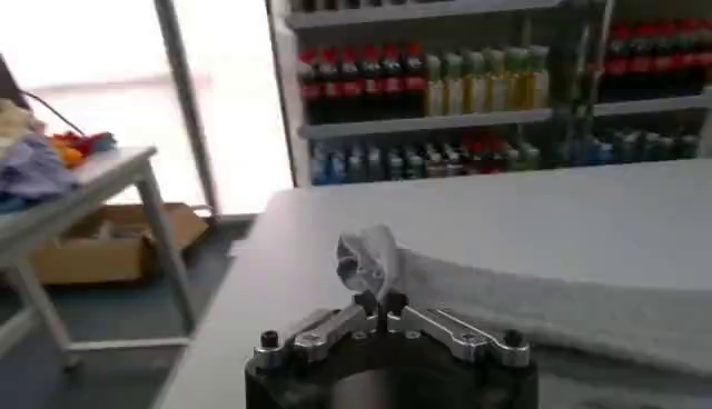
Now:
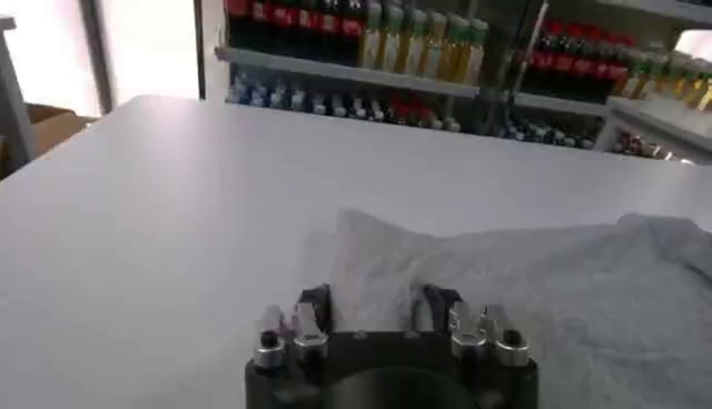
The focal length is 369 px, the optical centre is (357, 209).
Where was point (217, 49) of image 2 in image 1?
[298, 130]
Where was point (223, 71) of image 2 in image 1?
[304, 147]
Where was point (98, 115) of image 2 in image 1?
[203, 202]
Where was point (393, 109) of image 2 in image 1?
[466, 148]
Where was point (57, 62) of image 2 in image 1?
[169, 166]
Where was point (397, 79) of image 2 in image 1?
[466, 119]
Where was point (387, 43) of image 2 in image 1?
[451, 89]
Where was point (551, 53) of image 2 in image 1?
[624, 58]
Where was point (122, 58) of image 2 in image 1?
[217, 151]
